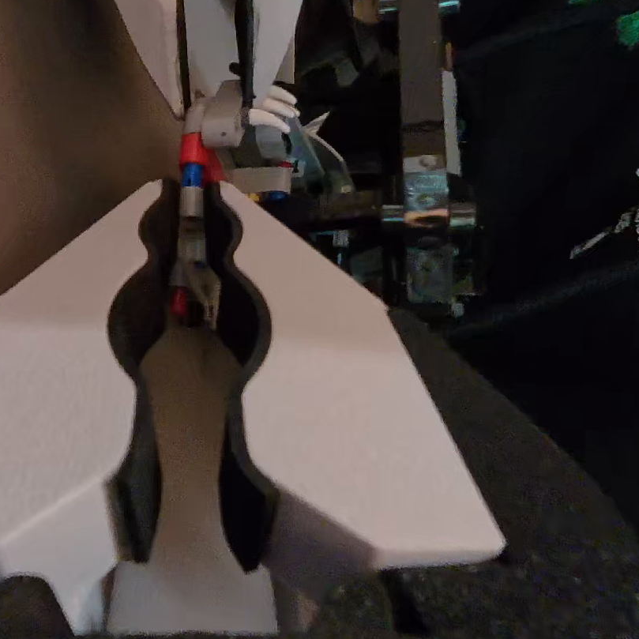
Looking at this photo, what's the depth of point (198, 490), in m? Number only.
0.201
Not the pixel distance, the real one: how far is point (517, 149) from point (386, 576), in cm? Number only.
25.2
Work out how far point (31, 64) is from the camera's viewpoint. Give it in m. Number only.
0.147
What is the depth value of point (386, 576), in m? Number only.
0.068
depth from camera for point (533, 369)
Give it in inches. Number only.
10.5
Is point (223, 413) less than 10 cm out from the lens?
Nope.
